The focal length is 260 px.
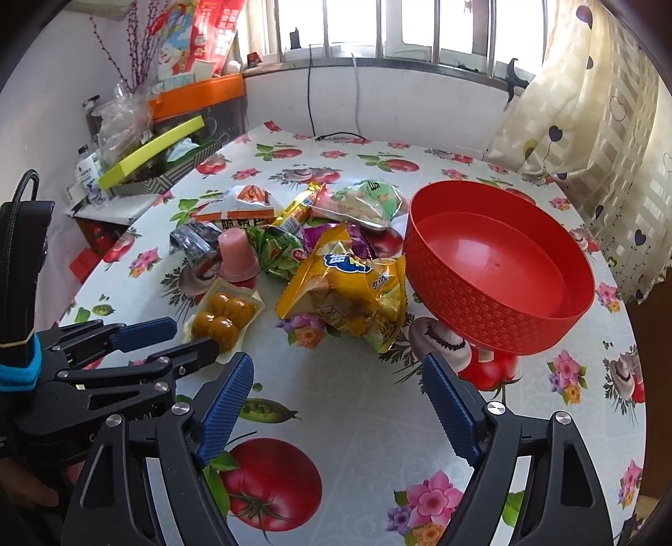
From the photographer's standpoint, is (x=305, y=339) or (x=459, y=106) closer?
(x=305, y=339)

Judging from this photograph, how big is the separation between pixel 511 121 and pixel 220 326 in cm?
68.9

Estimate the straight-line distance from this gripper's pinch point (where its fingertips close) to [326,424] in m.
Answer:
0.062

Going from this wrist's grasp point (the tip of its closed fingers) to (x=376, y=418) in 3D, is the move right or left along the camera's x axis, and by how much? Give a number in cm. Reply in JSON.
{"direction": "right", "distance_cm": 2.6}

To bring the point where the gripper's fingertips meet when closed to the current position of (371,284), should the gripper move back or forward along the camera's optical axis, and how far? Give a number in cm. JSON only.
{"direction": "forward", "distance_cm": 3.4}

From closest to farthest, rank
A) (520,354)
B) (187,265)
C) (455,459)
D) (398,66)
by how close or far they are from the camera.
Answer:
(455,459) → (520,354) → (187,265) → (398,66)

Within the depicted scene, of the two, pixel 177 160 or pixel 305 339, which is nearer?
pixel 305 339

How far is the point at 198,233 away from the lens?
0.868 ft

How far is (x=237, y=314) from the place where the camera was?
0.199 metres

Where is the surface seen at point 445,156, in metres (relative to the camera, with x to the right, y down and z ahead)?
(0.252, -0.297, 0.501)

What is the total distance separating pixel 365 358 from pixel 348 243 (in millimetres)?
90

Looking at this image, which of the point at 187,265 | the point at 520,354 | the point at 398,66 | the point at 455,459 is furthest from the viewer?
the point at 398,66

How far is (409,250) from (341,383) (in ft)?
0.415

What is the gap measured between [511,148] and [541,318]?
0.543 metres

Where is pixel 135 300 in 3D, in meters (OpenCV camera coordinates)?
(-0.229, 0.017, 0.230)

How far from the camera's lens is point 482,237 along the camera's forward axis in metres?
0.281

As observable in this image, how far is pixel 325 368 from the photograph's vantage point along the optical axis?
183 mm

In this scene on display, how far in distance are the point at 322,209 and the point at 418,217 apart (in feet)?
0.351

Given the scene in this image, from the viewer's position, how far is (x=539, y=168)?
448 millimetres

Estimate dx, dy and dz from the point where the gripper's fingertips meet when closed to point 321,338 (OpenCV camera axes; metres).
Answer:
(-0.013, 0.005, 0.071)

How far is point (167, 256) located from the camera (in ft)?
0.910

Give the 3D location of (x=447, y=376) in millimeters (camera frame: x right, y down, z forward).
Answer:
(43, 35, 89)

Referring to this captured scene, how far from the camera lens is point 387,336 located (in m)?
0.169

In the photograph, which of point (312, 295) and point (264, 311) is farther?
point (264, 311)

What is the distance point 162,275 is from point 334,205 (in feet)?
0.707

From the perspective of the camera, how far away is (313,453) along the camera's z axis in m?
0.141

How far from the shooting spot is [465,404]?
0.238ft
